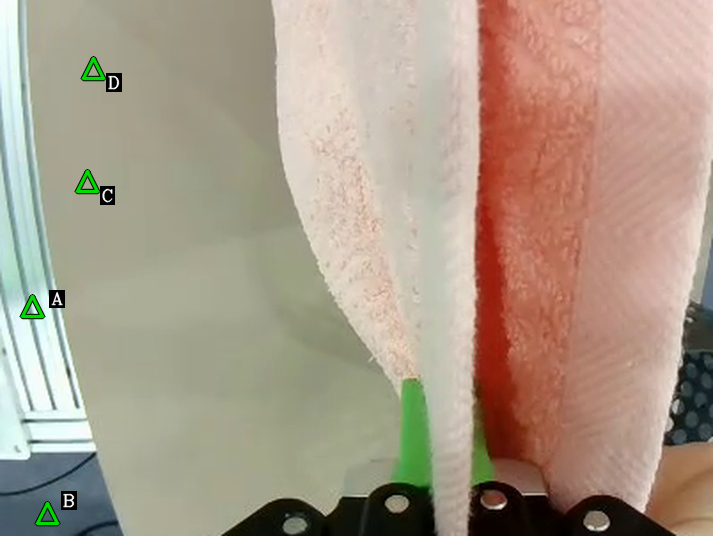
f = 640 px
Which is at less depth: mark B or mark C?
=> Mark C
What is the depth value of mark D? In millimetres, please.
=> Around 434 millimetres
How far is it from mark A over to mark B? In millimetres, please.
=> Around 1350 millimetres
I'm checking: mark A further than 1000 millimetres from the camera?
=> Nope
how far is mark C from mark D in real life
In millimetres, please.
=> Around 87 millimetres
